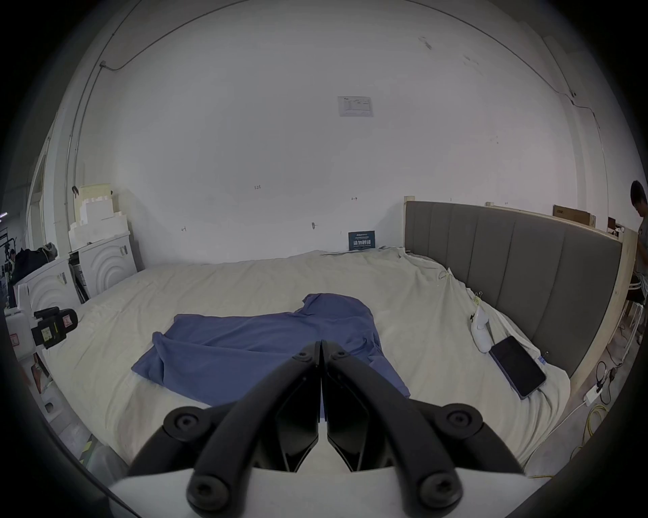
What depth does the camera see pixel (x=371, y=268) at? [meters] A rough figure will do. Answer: 0.85 meters
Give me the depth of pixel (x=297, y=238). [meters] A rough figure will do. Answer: 1.23 meters
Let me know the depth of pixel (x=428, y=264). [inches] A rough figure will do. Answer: 29 inches
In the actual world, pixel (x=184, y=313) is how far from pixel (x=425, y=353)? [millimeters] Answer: 750 millimeters
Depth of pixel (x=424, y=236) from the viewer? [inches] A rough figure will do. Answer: 34 inches
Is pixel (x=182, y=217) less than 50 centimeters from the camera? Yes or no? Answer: no
